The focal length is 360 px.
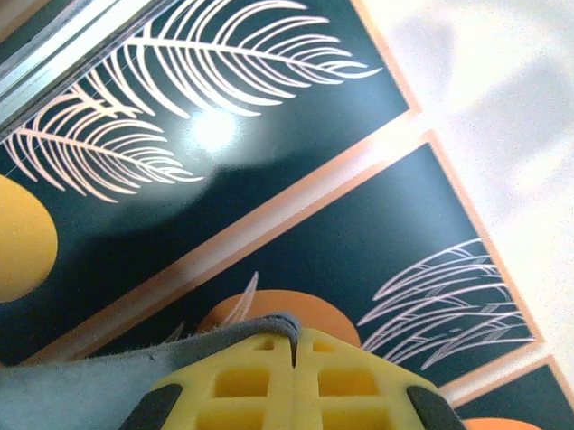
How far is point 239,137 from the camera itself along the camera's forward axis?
0.388m

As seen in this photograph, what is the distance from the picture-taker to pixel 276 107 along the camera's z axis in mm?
379

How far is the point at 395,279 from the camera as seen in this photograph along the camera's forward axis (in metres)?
0.439

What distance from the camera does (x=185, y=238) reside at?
422 mm

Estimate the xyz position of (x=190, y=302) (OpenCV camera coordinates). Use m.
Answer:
(-0.121, 0.109, 0.447)

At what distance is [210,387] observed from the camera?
2.60 inches

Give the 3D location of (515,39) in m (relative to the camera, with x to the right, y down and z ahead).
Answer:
(0.232, -0.178, 0.360)

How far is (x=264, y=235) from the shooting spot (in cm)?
42.2

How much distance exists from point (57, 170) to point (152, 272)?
157 millimetres

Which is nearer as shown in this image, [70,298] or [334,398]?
[334,398]

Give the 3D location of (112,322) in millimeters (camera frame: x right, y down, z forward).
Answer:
(-224, 138, 455)

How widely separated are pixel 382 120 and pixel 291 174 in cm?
11.4

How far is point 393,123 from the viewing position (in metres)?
0.384

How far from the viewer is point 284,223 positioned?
417 millimetres

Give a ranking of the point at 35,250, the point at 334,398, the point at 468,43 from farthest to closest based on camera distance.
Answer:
the point at 35,250, the point at 468,43, the point at 334,398

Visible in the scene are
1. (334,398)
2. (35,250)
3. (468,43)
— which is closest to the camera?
(334,398)

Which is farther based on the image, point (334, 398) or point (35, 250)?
point (35, 250)

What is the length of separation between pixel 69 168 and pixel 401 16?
0.390 meters

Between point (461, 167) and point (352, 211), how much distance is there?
0.131 m

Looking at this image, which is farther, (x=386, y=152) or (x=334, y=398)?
(x=386, y=152)

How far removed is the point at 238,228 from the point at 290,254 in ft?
0.229

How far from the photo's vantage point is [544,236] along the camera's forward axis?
42.2cm
